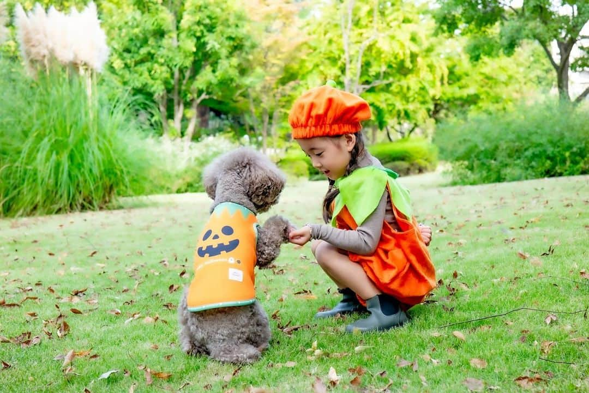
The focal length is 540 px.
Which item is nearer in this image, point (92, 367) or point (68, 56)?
point (92, 367)

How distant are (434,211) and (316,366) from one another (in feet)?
19.4

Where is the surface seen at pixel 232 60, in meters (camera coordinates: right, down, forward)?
(-2.24, -4.92, 19.44)

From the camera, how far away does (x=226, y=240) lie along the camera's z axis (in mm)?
2682

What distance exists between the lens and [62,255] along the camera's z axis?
19.5ft

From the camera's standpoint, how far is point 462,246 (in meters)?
5.30

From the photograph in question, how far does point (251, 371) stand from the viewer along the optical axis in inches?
101

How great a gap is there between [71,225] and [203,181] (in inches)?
228

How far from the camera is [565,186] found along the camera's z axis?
365 inches

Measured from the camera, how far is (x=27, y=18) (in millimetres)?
9086

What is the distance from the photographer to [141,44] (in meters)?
19.6

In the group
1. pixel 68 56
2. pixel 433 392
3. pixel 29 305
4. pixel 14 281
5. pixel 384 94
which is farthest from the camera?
pixel 384 94

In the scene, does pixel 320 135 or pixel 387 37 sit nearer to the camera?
pixel 320 135

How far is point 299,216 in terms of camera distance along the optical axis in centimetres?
838

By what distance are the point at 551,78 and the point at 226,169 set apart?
3297cm

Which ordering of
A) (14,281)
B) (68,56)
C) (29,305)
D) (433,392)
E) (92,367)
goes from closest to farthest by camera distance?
(433,392), (92,367), (29,305), (14,281), (68,56)

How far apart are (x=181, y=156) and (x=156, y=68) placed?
5.63 metres

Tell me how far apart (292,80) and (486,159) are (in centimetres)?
1127

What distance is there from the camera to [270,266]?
3.03 metres

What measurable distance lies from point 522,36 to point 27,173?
37.5 feet

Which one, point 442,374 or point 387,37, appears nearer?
point 442,374

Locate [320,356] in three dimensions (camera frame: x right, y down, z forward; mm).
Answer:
(132, 815, 2734)

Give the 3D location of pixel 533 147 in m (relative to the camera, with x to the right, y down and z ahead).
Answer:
(5.36, -1.09, 12.03)
